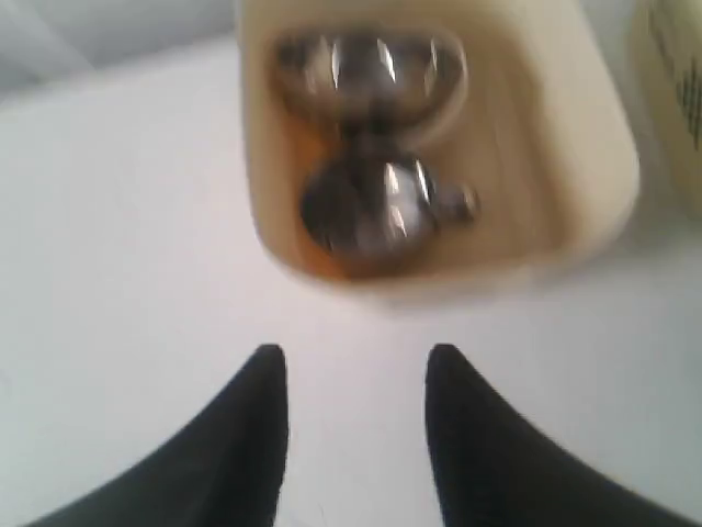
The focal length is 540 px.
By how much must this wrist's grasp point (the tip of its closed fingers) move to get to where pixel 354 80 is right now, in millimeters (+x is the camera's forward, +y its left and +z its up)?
(205, -2, 127)

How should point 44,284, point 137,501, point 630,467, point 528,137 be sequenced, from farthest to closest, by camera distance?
point 44,284, point 528,137, point 630,467, point 137,501

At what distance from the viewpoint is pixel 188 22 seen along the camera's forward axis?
0.490 metres

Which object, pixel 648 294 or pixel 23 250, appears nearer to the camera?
pixel 648 294

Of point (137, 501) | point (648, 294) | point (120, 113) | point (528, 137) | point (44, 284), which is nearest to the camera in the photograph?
point (137, 501)

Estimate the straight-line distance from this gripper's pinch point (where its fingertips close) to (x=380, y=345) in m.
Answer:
0.254

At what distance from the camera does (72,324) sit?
410 mm

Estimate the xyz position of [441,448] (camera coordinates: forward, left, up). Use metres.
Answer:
(0.102, -0.017, -0.039)

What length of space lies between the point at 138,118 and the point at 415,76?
0.858ft

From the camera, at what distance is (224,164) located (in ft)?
1.436

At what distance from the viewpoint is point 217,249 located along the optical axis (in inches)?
16.23

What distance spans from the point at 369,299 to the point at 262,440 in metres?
0.291

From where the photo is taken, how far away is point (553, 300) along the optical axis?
36.2 cm

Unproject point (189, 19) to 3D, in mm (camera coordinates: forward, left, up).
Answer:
(490, 144, 198)

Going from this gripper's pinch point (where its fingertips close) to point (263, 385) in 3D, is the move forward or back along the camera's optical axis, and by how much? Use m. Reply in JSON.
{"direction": "back", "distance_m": 0.025}

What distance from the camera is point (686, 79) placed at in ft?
1.085

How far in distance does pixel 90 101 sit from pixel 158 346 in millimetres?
235

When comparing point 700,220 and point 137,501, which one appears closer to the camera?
point 137,501

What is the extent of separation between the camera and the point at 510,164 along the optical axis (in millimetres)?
386

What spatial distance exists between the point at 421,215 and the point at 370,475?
0.169 meters

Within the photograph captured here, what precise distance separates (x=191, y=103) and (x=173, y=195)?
0.086 metres

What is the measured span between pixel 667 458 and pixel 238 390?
32.7 cm

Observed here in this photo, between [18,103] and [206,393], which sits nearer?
[206,393]

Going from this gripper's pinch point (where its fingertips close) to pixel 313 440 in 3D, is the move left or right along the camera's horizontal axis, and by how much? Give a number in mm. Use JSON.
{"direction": "left", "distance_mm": 25}

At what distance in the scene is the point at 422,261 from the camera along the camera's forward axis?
371 millimetres

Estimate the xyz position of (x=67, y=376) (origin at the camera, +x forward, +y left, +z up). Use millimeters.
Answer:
(397, 205, -99)

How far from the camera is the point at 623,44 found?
1.367 feet
